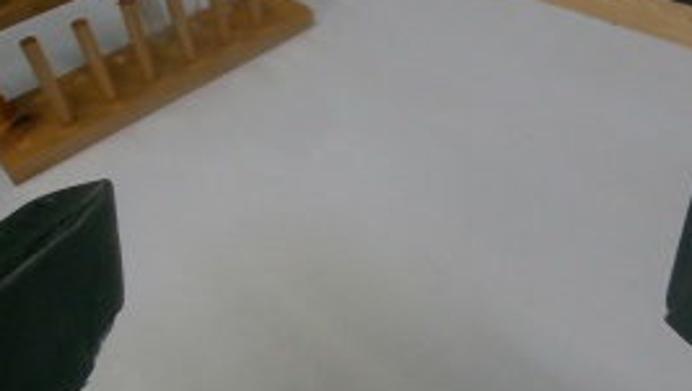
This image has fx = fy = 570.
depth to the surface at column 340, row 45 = 16.3 in
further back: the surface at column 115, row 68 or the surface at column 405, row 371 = The surface at column 115, row 68
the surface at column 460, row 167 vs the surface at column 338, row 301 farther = The surface at column 460, row 167
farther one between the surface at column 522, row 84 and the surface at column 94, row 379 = The surface at column 522, row 84
